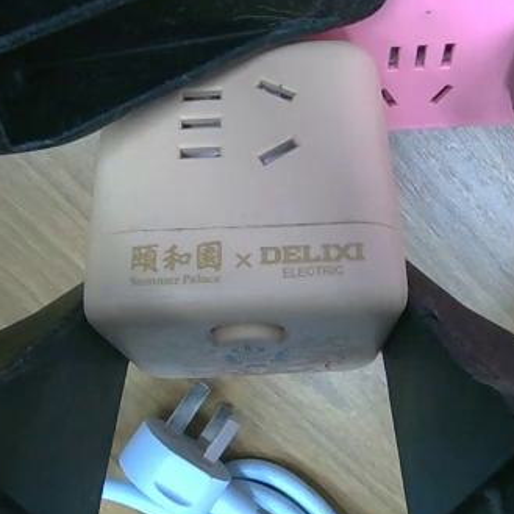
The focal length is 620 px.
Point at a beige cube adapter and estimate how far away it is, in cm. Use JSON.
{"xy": [246, 255], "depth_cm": 10.5}
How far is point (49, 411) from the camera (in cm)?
9.3
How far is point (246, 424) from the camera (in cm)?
23.3
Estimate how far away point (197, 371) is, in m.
0.135
